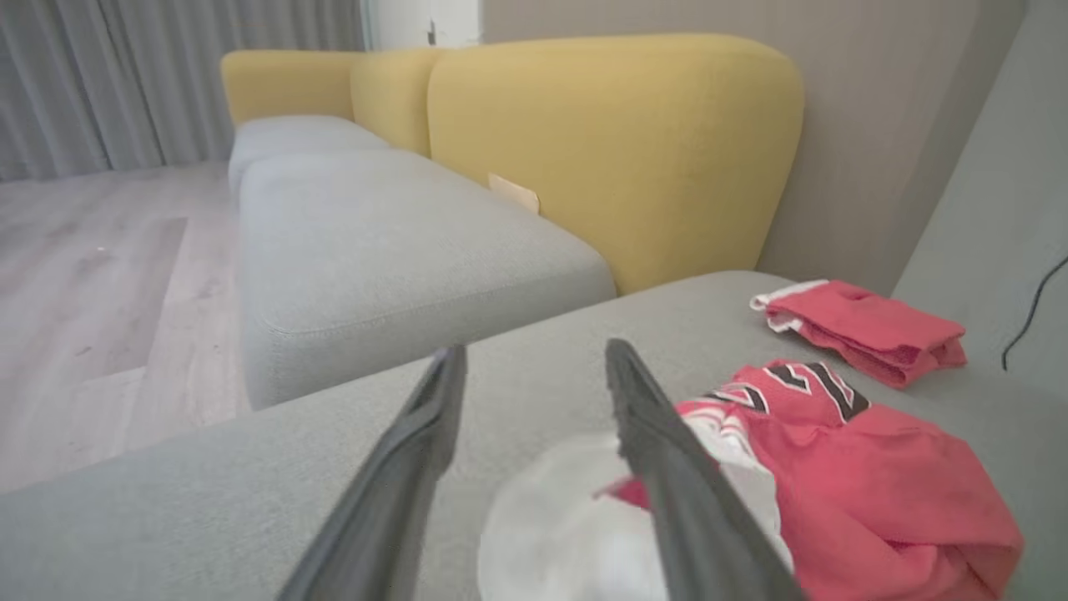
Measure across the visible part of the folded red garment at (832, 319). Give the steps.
Actual span ≈ 19.5 cm
Edges: (766, 294), (954, 367)
Span in the image = sqrt((954 - 766)^2 + (367 - 294)^2) = 202 px
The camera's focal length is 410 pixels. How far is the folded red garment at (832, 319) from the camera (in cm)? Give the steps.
Distance from the camera = focal length * actual span / span in the image = 410 * 19.5 / 202 = 39.6 cm
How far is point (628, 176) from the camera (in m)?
0.695
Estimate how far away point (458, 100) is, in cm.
119.0
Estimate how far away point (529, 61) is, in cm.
89.4
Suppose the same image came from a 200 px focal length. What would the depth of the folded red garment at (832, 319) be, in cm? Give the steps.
Distance from the camera = focal length * actual span / span in the image = 200 * 19.5 / 202 = 19.3 cm
